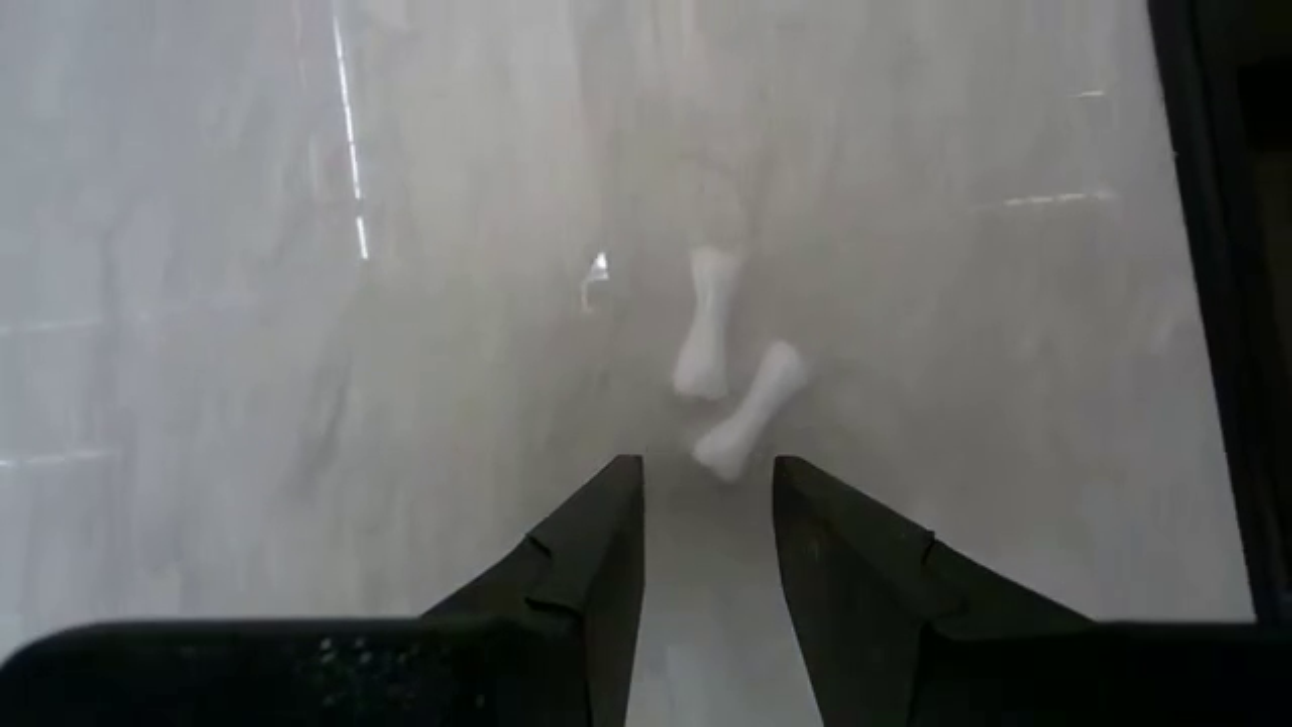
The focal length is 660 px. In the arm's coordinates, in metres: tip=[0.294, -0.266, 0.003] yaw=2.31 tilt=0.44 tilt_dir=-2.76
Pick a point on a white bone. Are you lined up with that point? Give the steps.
White bone: at (723, 447)
Spot straight below the gripper: (706, 480)
Offset right in the picture ≈ 0.003 m
Offset up in the picture ≈ 0.007 m
Picture right, in the arm's axes = (cos(yaw), sin(yaw)) = (cos(2.31), sin(2.31)) = (-0.674, 0.739)
Picture up, in the arm's axes = (-sin(yaw), cos(yaw)) = (-0.739, -0.674)
Move = offset right × picture right + offset up × picture up = 0.003 × (-0.674, 0.739) + 0.007 × (-0.739, -0.674) = (-0.007, -0.003) m
Target = tip + move = (0.294, -0.266) + (-0.007, -0.003) = (0.287, -0.269) m
Distance to move = √((-0.007)² + (-0.003)²) = 0.008 m
Lined up (within 0.02 m)? 0.008 < 0.02, so yes
